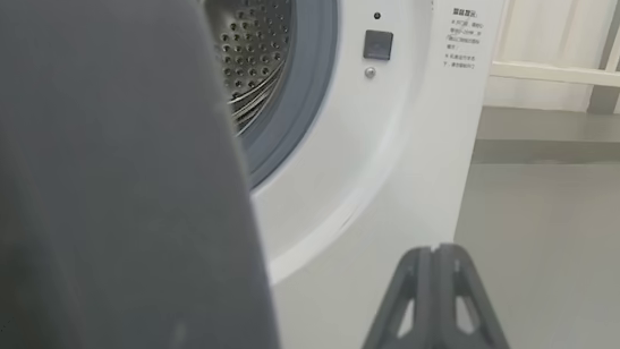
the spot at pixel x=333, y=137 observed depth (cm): 44.6
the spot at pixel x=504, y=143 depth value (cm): 133.3
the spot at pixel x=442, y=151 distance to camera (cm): 45.3
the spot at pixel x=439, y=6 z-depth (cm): 39.5
